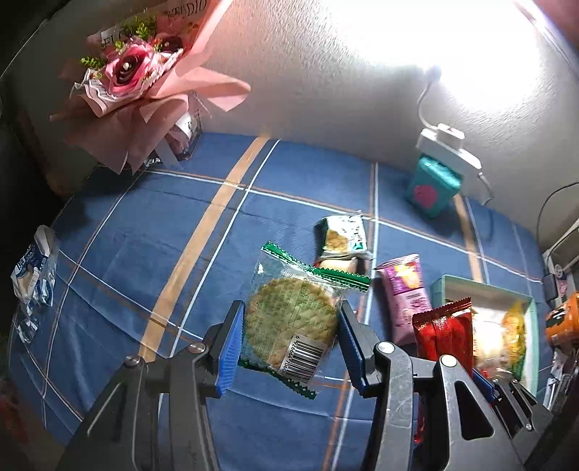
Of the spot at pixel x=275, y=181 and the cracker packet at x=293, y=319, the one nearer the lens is the cracker packet at x=293, y=319.
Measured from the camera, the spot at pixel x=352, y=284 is 11.8 cm away.
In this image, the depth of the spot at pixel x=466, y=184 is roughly 35.7 cm.
